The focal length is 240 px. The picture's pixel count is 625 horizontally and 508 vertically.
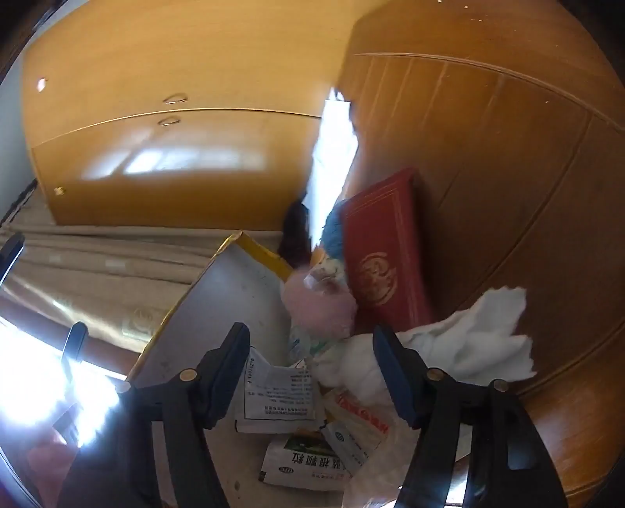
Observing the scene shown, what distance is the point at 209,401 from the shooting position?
6.3 centimetres

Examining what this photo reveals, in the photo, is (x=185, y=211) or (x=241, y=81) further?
(x=185, y=211)

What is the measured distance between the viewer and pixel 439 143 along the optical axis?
167 millimetres

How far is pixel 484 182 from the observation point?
4.79 inches

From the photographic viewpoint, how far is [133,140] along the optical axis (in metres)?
0.491

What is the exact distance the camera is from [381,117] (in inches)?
10.94

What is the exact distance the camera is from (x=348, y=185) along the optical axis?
1.331 feet

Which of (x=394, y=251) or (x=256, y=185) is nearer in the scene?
(x=394, y=251)

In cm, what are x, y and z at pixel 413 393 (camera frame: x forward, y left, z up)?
(6.5, -3.3, -4.2)

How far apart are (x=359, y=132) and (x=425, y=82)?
0.197 m

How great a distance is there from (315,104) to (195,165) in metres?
0.380

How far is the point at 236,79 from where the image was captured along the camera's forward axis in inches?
17.00

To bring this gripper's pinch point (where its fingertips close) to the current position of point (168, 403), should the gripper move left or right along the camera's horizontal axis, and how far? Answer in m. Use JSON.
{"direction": "left", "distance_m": 0.045}

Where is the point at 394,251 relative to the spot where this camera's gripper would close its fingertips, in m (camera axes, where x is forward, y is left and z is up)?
(0.063, -0.068, 0.047)

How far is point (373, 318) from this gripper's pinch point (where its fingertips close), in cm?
8.6

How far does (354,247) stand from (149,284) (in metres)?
0.643

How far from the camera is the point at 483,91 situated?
0.345 feet

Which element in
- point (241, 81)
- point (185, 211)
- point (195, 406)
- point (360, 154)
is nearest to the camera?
point (195, 406)

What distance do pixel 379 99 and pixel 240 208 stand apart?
1.878 ft

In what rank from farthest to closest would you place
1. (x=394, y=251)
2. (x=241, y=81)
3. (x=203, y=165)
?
(x=203, y=165)
(x=241, y=81)
(x=394, y=251)

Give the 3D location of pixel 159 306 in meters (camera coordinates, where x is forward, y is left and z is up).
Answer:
(0.556, 0.420, -0.119)

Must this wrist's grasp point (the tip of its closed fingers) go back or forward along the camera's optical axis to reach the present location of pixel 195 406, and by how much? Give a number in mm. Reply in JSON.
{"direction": "back", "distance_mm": 69}

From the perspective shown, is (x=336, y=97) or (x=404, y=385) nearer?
(x=404, y=385)

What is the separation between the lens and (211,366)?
76 mm

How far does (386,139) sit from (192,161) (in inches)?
22.27

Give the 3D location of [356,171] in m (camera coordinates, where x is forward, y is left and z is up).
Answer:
(0.371, -0.074, 0.152)

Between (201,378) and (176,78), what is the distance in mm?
664
